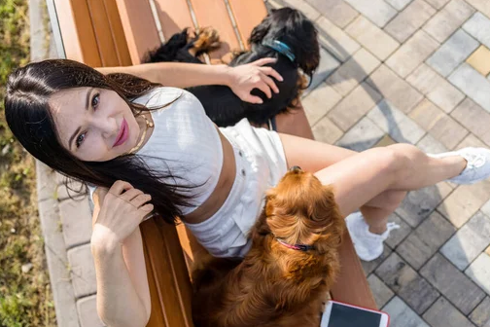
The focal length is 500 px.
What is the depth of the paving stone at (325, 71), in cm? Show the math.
Edge pixels: (324, 47), (310, 90)
Real size ≈ 34.6 cm
Size in pixels = √((324 - 310)² + (90 - 47)²) = 45 px
Depth = focal length × real size / size in pixels = 500 × 34.6 / 45 = 384.4 cm
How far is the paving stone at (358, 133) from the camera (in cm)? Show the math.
Edge pixels: (343, 146), (370, 119)
Real size ≈ 28.3 cm
Size in pixels = √((370 - 343)² + (146 - 119)²) = 38 px
Depth = focal length × real size / size in pixels = 500 × 28.3 / 38 = 372.4 cm
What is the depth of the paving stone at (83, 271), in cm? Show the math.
Edge pixels: (77, 246), (87, 295)
Real size ≈ 34.9 cm
Size in pixels = √((87 - 77)² + (295 - 246)²) = 50 px
Depth = focal length × real size / size in pixels = 500 × 34.9 / 50 = 349.0 cm
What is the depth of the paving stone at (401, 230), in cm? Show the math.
Edge pixels: (386, 245), (409, 224)
Real size ≈ 21.1 cm
Size in pixels = √((409 - 386)² + (245 - 224)²) = 31 px
Depth = focal length × real size / size in pixels = 500 × 21.1 / 31 = 340.3 cm
